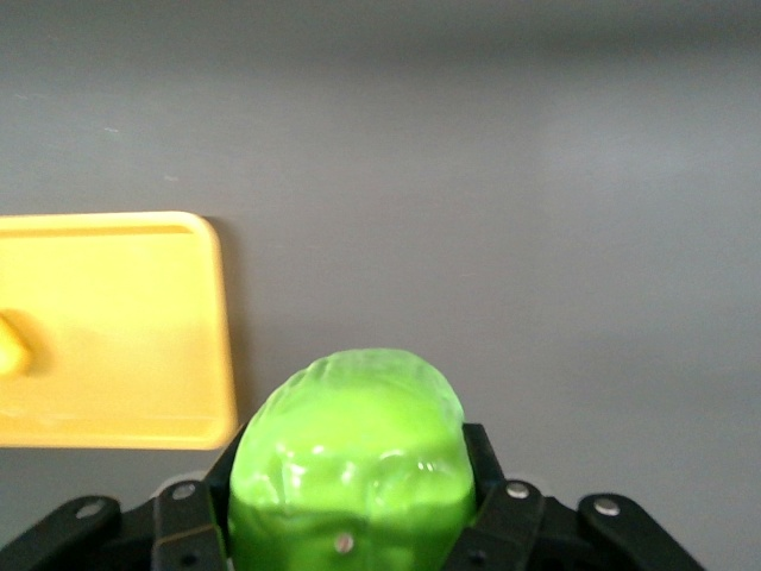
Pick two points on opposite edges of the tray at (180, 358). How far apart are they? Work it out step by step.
Real size ≈ 26.5 cm
Edges: (118, 214), (118, 447)
Apparent size = 447 − 214 = 233 px
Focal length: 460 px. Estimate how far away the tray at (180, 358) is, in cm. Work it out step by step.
Distance = focal length × real size ÷ apparent size = 460 × 26.5 ÷ 233 = 52.3 cm
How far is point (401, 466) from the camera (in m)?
0.12
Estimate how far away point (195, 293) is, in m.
0.51
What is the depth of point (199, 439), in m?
0.50
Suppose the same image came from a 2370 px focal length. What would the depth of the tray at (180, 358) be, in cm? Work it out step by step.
Distance = focal length × real size ÷ apparent size = 2370 × 26.5 ÷ 233 = 269.5 cm
